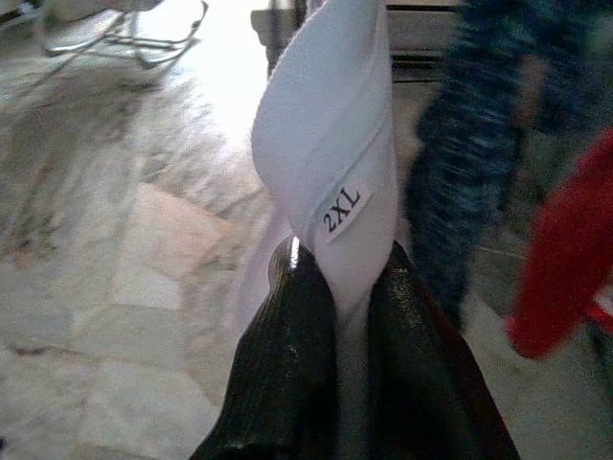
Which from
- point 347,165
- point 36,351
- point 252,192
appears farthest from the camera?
point 252,192

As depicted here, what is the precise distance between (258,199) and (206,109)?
0.45 meters

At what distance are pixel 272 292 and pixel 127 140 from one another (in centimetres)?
124.3

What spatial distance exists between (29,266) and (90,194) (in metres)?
0.23

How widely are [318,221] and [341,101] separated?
20 millimetres

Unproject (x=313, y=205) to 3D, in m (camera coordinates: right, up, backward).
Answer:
(0.002, 0.003, -0.065)

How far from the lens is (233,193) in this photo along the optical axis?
100.6 cm

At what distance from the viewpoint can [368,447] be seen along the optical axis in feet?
0.20

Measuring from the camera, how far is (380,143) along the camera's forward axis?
0.06 meters

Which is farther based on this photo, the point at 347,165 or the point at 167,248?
the point at 167,248

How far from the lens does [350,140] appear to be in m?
0.06

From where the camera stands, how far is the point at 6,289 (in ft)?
2.78

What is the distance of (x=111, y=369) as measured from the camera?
736 mm

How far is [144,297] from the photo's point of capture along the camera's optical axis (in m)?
0.83

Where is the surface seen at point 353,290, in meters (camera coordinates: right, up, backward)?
(0.008, -0.011, -0.065)

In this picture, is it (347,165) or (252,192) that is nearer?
(347,165)

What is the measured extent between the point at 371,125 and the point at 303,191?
0.052ft

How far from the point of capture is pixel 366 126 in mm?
60

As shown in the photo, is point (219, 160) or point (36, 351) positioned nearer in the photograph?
point (36, 351)

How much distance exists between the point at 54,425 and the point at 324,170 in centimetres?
82.8

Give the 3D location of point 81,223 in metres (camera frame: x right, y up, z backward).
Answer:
(-0.549, 0.000, -0.948)

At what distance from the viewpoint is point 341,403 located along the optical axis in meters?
0.06

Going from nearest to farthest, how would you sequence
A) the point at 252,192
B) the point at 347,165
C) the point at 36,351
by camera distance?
the point at 347,165 < the point at 36,351 < the point at 252,192
